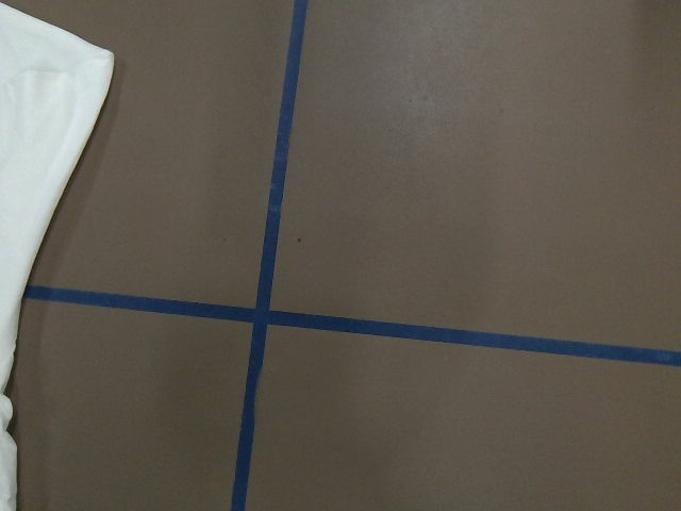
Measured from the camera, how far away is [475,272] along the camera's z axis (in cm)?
34.9

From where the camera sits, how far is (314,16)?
37.0 centimetres

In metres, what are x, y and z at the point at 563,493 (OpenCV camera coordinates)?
(0.151, 0.163, 0.334)

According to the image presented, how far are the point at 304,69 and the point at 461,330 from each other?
0.22 metres

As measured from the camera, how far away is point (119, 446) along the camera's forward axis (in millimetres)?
346

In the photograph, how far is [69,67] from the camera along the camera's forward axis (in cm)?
37.1

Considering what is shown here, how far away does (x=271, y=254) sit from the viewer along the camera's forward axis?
13.97 inches

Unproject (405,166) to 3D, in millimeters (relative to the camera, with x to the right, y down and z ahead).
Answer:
(47, -63, 357)

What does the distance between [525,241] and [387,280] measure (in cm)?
10.1

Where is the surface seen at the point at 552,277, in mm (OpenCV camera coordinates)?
(149, 16, 347)

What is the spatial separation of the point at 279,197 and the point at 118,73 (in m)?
0.16

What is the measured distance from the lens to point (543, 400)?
339 millimetres

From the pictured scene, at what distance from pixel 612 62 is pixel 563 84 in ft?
0.13

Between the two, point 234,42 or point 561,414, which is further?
point 234,42

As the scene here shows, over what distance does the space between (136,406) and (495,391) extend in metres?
0.25

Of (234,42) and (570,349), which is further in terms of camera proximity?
(234,42)

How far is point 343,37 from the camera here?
0.37 meters

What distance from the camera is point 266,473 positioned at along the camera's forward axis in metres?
0.34

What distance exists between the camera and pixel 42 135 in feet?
1.21

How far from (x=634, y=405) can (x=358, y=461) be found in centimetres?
19.4
